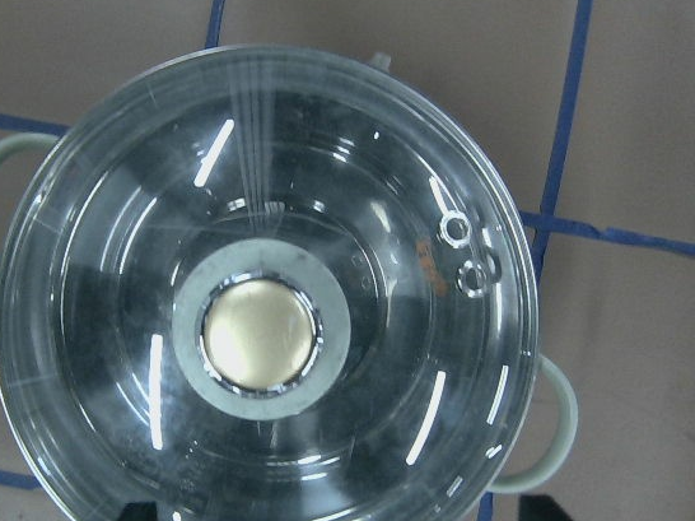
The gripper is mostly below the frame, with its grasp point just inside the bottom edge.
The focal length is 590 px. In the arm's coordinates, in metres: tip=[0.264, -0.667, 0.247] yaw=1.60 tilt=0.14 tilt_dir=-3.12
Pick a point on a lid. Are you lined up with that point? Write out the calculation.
Lid: pixel (264, 321)
Where the gripper would land: (309, 391)
Offset right in the picture ~ -0.021 m
Offset up in the picture ~ 0.051 m
Picture right, in the arm's axes = (cos(yaw), sin(yaw)) = (cos(1.60), sin(1.60)) = (-0.029, 1.000)
Picture up, in the arm's axes = (-sin(yaw), cos(yaw)) = (-1.000, -0.029)
Move = offset right * picture right + offset up * picture up = -0.021 * (-0.029, 1.000) + 0.051 * (-1.000, -0.029) = (-0.050, -0.022) m
New position = tip + move = (0.264, -0.667) + (-0.050, -0.022) = (0.214, -0.689) m
Distance to move = sqrt((-0.050)**2 + (-0.022)**2) = 0.055 m
Lined up (within 0.02 m)? 0.055 >= 0.02, so no
